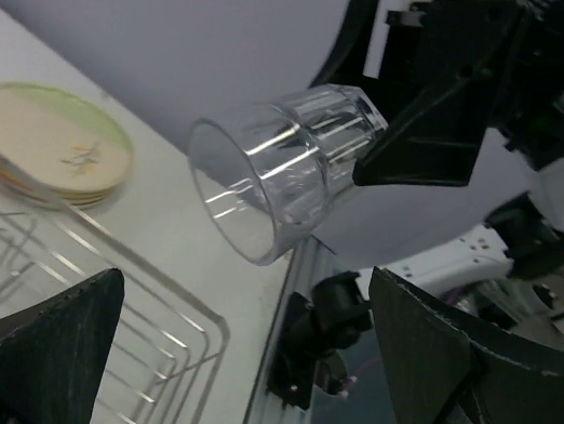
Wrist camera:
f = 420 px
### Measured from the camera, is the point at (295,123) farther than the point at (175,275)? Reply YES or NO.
NO.

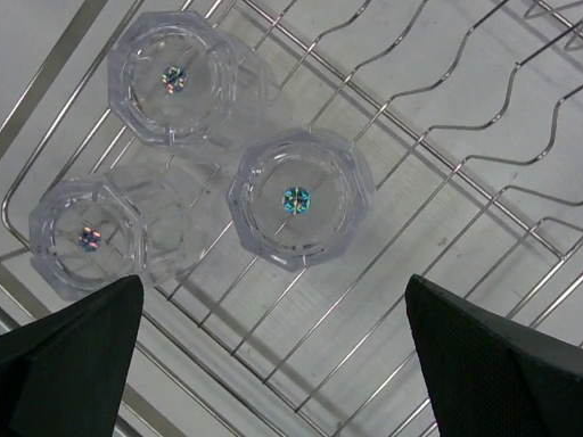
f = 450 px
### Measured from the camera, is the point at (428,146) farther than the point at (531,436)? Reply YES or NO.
YES.

